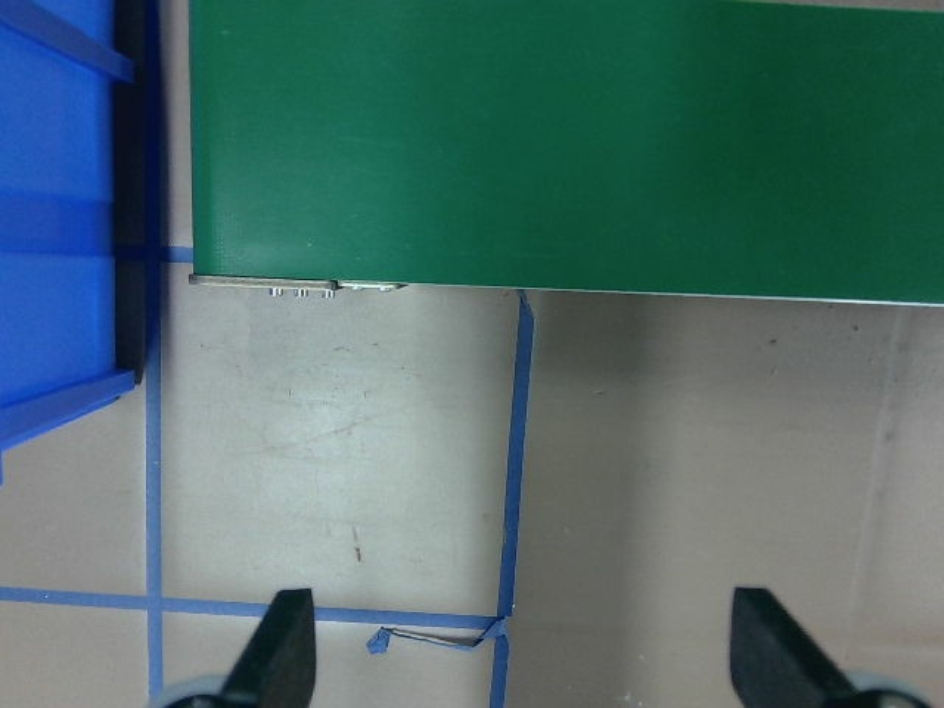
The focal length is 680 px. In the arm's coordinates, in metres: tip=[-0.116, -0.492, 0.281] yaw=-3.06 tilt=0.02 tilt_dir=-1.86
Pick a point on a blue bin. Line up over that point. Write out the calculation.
Blue bin: pixel (61, 62)
Spot straight below the gripper: (495, 401)
Error right in the image ≈ -0.226 m
Error up in the image ≈ 0.196 m
Image right, in the arm's axes = (cos(yaw), sin(yaw)) = (cos(-3.06), sin(-3.06)) = (-0.997, -0.082)
Image up, in the arm's axes = (-sin(yaw), cos(yaw)) = (0.082, -0.997)
Move = error right * image right + error up * image up = -0.226 * (-0.997, -0.082) + 0.196 * (0.082, -0.997) = (0.241, -0.177) m
New position = tip + move = (-0.116, -0.492) + (0.241, -0.177) = (0.125, -0.669) m
Distance to move = sqrt(0.241^2 + (-0.177)^2) = 0.299 m
Lined up before moving (within 0.02 m)? 0.299 >= 0.02, so no
